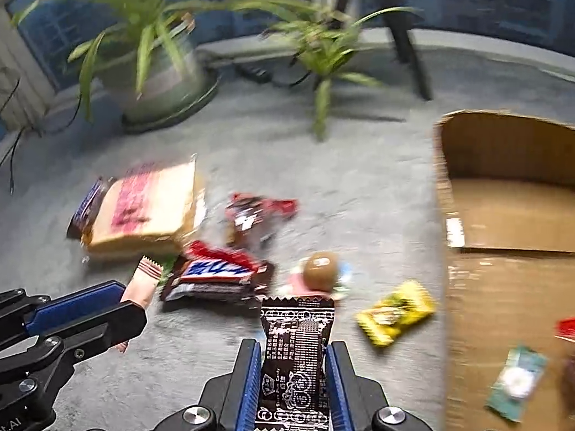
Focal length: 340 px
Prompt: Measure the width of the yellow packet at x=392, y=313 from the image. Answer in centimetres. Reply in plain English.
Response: The yellow packet at x=392, y=313 is approximately 2.6 centimetres in width.

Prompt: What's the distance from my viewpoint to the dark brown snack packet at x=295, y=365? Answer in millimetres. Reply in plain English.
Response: Looking through the camera, the dark brown snack packet at x=295, y=365 is about 119 millimetres away.

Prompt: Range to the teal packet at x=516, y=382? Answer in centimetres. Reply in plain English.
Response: The distance between the lens and the teal packet at x=516, y=382 is 16.2 centimetres.

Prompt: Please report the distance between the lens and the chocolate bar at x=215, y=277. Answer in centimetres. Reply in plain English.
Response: The chocolate bar at x=215, y=277 has a depth from the camera of 23.3 centimetres.

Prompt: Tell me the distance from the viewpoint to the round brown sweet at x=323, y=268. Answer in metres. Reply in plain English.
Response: The round brown sweet at x=323, y=268 has a depth from the camera of 0.225 metres.

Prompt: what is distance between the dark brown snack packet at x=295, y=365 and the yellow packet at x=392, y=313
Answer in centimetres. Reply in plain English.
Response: Straight-line distance, the dark brown snack packet at x=295, y=365 to the yellow packet at x=392, y=313: 10.9 centimetres.

